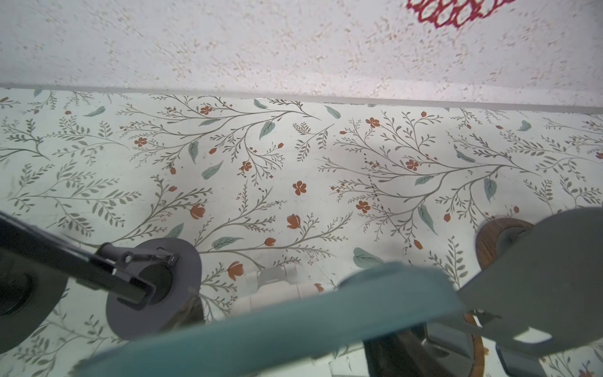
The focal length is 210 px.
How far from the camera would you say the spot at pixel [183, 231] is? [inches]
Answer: 8.7 inches.
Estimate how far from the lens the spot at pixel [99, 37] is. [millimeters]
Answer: 286 millimeters.
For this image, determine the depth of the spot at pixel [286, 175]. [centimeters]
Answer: 25.5 centimeters.
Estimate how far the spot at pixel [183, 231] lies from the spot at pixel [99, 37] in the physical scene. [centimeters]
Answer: 28.3 centimeters.
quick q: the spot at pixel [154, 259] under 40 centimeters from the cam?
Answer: Yes.
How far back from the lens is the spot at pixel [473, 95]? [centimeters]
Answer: 34.5 centimeters.
